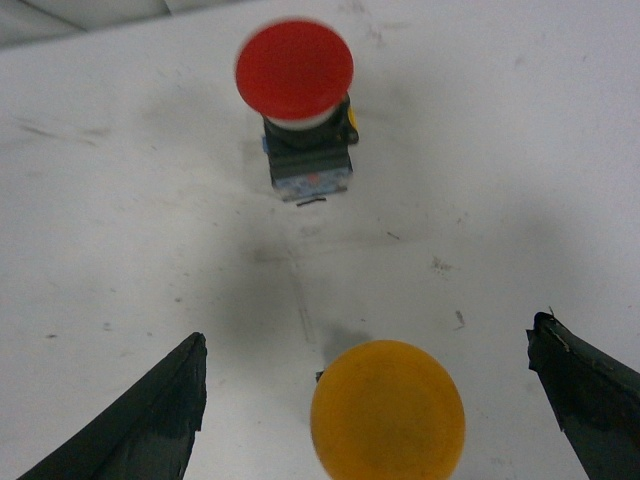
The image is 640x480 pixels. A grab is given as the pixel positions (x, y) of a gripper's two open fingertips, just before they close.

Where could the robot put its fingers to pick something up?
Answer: [[225, 125], [378, 111]]

